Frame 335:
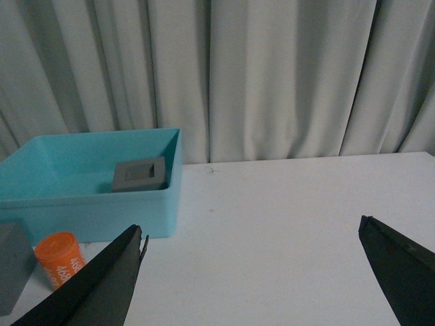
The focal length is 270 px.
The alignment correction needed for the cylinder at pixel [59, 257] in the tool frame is 20 centimetres left and 19 centimetres down.
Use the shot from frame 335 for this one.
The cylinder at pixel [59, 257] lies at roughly 32 centimetres from the camera.
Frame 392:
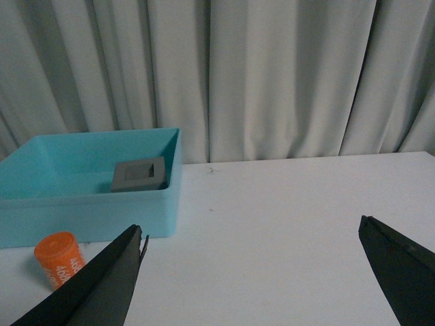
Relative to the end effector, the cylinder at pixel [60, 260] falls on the left.
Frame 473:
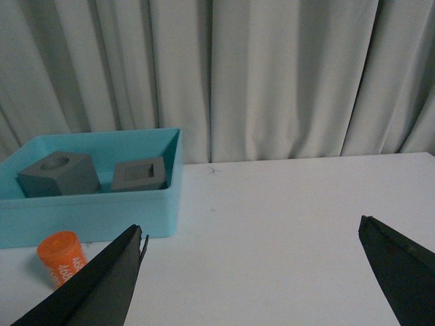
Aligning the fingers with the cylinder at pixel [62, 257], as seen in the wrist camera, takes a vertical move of 19 centimetres down.
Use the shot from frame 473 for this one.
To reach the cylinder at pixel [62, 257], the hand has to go left.
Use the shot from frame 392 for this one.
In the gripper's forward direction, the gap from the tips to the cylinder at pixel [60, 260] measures 15 centimetres.
